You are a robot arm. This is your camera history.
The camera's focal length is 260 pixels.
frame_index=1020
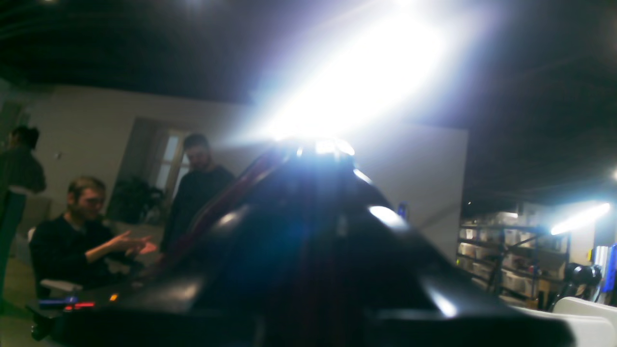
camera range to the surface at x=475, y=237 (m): 2.93
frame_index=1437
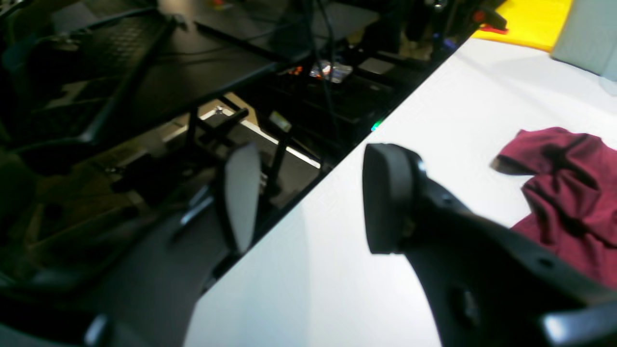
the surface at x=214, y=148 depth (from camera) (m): 1.02
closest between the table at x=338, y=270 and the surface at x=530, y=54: table at x=338, y=270
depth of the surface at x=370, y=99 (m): 0.90
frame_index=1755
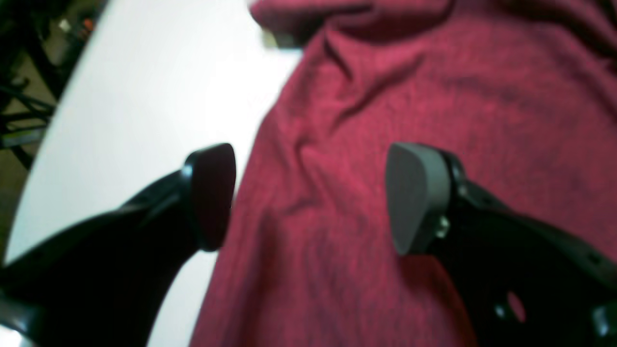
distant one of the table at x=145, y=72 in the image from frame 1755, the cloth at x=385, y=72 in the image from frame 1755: table
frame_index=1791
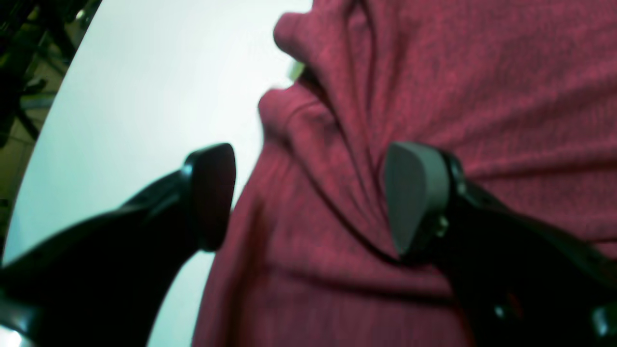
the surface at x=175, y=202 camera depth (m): 0.07
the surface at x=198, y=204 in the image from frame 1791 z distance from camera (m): 0.08
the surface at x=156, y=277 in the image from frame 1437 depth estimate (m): 0.06
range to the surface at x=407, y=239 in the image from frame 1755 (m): 0.08
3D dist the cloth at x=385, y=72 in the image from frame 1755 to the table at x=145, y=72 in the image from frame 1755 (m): 0.23
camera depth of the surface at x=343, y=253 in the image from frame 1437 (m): 0.28
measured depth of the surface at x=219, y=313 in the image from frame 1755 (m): 0.15
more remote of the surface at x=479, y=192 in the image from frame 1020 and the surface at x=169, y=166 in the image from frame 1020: surface at x=169, y=166 in the image from frame 1020
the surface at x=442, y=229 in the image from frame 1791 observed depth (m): 0.08
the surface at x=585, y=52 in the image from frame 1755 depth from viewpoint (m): 0.13
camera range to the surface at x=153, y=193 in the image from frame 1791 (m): 0.07
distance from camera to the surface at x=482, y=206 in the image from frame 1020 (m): 3.00
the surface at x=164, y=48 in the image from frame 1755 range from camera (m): 0.25
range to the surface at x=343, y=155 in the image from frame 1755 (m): 0.16
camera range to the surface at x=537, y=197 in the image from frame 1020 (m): 3.05
